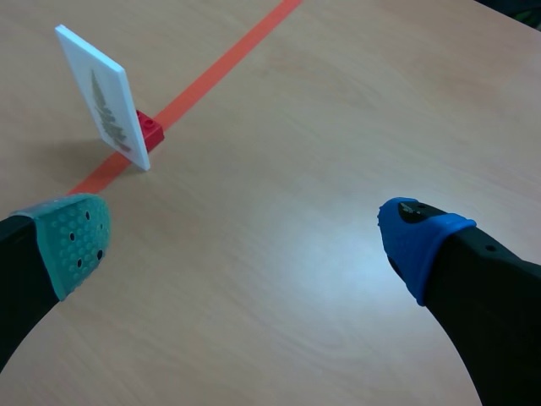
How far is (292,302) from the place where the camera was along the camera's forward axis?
0.276 metres

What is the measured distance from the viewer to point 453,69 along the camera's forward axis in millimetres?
417

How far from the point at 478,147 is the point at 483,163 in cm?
2.1

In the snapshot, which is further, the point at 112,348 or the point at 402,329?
the point at 402,329

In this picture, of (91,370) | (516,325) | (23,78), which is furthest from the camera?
(23,78)

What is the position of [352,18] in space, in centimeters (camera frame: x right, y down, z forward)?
(10.2, -24.2, 43.3)

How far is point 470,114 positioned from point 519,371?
39.7cm

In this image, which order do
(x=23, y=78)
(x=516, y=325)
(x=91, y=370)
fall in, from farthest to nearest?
(x=23, y=78), (x=91, y=370), (x=516, y=325)

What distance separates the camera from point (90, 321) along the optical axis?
25.0cm

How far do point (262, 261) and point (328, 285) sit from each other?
60 millimetres

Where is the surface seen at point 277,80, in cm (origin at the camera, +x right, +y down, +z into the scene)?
(0.2, -13.6, 37.2)

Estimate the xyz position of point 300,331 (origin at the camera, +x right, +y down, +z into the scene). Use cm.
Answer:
(2.0, 10.5, 26.7)

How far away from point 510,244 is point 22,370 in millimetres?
431

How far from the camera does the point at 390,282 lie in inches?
11.54

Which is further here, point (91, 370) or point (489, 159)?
point (489, 159)

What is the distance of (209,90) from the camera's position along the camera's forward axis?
0.355 m

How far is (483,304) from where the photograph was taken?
2.83 inches

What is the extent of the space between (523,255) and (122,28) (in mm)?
494

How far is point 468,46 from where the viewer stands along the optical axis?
0.439m

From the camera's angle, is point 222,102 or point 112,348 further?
point 222,102

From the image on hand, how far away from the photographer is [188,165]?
31.5 centimetres

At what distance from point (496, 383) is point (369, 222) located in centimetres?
25.0

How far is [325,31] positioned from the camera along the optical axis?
416mm
